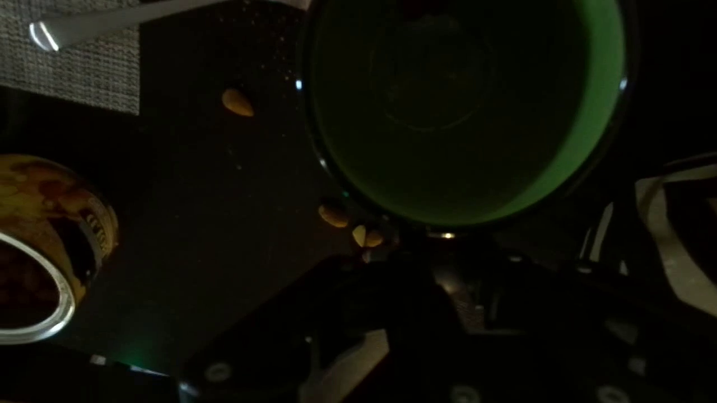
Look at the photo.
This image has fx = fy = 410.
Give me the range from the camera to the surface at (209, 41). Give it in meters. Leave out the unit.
0.209
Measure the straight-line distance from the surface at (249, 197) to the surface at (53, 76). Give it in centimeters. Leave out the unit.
11.7
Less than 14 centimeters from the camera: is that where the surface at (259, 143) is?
Nope
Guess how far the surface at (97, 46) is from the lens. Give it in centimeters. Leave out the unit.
20.4
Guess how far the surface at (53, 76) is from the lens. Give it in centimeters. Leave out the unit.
21.0
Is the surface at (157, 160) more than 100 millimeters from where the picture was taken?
Yep
